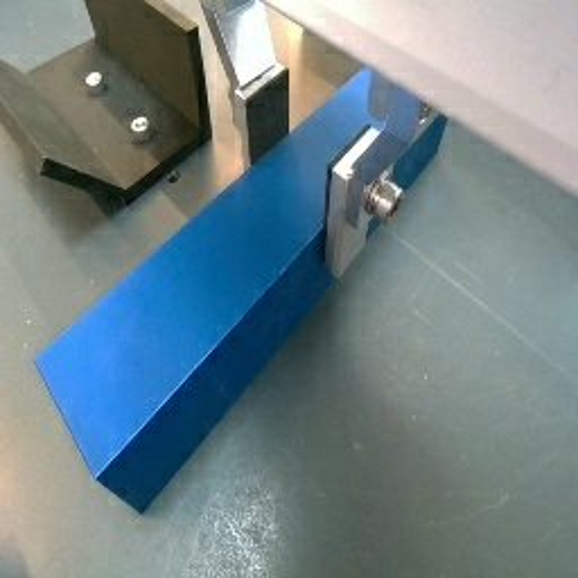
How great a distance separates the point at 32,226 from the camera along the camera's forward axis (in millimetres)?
174

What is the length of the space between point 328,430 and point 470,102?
0.10 metres

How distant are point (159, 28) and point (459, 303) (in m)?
0.18

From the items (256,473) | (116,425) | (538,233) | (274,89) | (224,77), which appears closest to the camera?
(116,425)

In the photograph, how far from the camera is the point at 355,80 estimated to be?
0.19m

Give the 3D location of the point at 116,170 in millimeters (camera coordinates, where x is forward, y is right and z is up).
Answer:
(183, -87, 46)

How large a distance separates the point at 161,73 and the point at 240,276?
0.407 ft

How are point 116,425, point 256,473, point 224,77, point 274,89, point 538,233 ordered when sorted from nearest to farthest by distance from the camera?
point 116,425
point 256,473
point 274,89
point 538,233
point 224,77

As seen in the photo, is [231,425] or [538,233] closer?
[231,425]

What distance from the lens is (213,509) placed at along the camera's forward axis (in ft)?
0.39

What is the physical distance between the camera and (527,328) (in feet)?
0.49

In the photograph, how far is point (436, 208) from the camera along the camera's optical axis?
18.1cm

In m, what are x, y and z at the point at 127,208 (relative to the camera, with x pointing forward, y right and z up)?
(0.180, -0.079, 0.031)

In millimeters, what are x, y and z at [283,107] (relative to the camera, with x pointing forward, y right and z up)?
(160, 0, 62)

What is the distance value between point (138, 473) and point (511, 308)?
0.16 m

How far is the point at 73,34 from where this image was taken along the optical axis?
0.847ft

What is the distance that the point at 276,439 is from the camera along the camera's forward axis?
12.9 cm

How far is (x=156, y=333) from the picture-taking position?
4.65 inches

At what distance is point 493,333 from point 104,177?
18.5 cm

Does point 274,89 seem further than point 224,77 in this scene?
No

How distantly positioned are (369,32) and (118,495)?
0.391ft

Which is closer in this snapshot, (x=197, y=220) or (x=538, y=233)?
(x=197, y=220)

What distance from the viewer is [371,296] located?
0.16 meters
